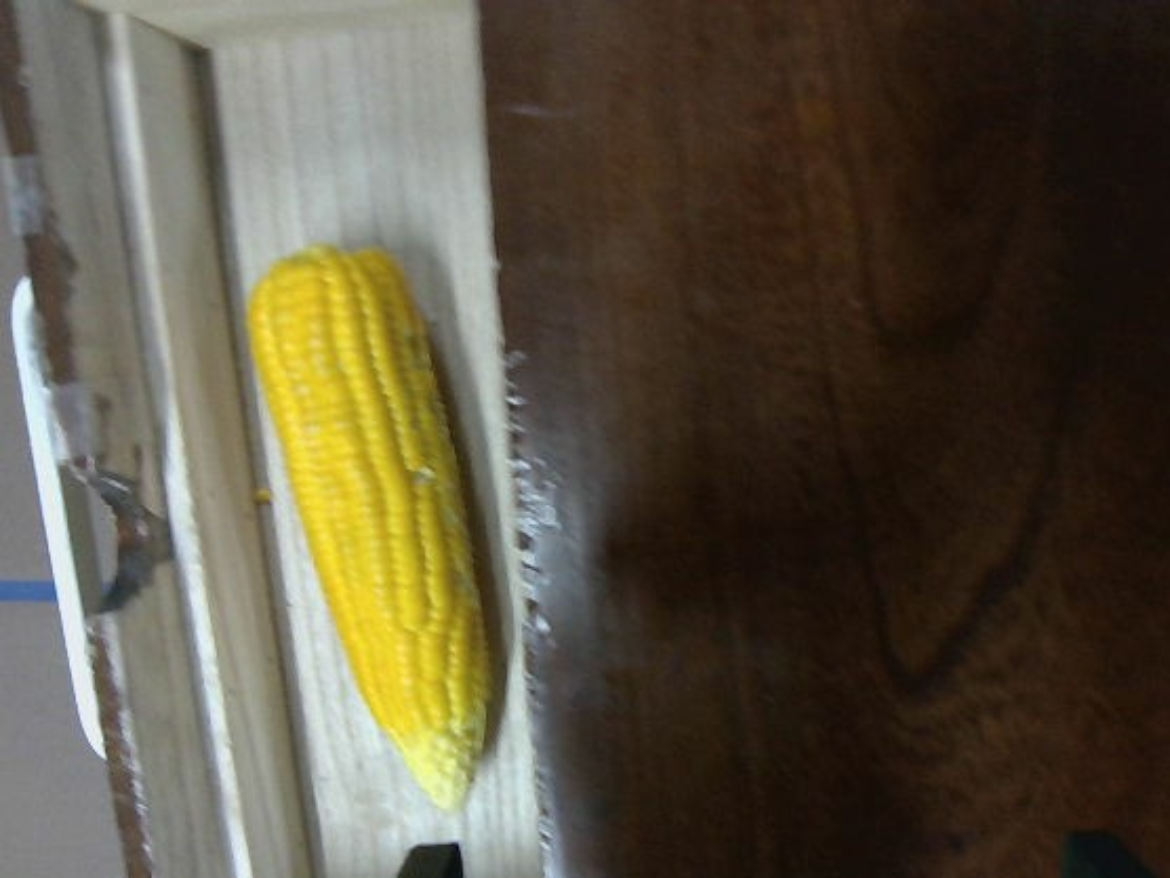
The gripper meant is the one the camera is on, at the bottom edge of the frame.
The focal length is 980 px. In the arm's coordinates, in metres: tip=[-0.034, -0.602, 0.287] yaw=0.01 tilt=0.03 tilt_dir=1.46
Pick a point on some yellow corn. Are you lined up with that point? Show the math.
Yellow corn: pixel (333, 321)
Spot straight below the gripper: (745, 802)
Offset right in the picture ≈ -0.108 m
Offset up in the picture ≈ 0.104 m
Picture right, in the arm's axes = (cos(yaw), sin(yaw)) = (cos(0.01), sin(0.01)) = (1.000, 0.010)
Picture up, in the arm's axes = (-sin(yaw), cos(yaw)) = (-0.010, 1.000)
Move = offset right * picture right + offset up * picture up = -0.108 * (1.000, 0.010) + 0.104 * (-0.010, 1.000) = (-0.109, 0.103) m
Target = tip + move = (-0.034, -0.602) + (-0.109, 0.103) = (-0.143, -0.499) m
Distance to move = sqrt((-0.109)^2 + 0.103^2) = 0.150 m
Lined up (within 0.02 m)? 0.150 >= 0.02, so no
